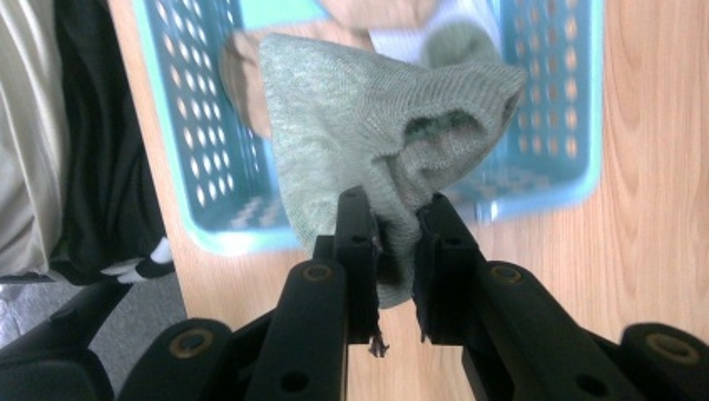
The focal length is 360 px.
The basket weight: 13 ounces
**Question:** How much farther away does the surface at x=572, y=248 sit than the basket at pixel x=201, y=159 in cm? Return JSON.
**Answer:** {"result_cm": 8.6}

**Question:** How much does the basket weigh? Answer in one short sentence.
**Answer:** The basket weighs 13 ounces.

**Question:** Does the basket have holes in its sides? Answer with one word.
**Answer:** Yes

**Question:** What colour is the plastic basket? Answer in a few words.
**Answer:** Light blue.

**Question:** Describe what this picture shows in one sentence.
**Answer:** A black gripper holds a grey-green knitted sock above a light blue plastic basket with more fabric items in it, on a wooden surface.

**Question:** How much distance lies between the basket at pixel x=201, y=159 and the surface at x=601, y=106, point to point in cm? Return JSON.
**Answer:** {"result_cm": 20.7}

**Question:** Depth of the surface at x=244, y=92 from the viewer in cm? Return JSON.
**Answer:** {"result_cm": 23.6}

